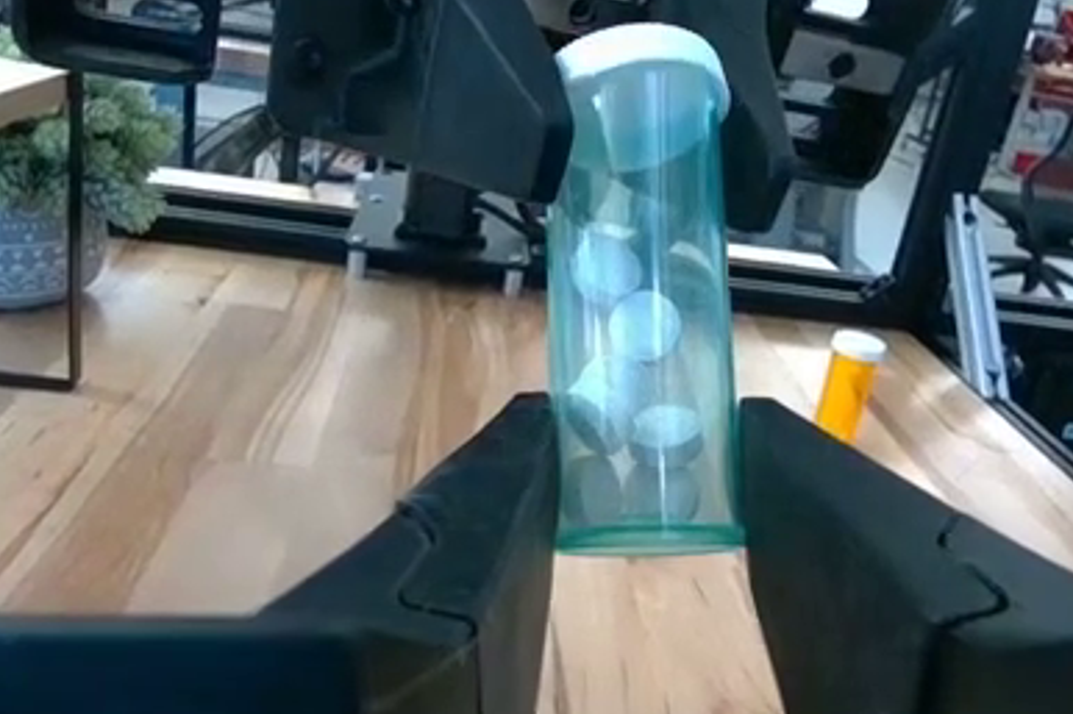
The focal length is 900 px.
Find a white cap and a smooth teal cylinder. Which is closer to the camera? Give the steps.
White cap: pixel (860, 345), depth ~ 47.5 cm
Smooth teal cylinder: pixel (637, 218), depth ~ 11.3 cm
Depths: 11.3 < 47.5
Answer: smooth teal cylinder
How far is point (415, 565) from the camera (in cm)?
6.5
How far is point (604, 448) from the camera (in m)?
0.107
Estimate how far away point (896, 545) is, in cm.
6.9
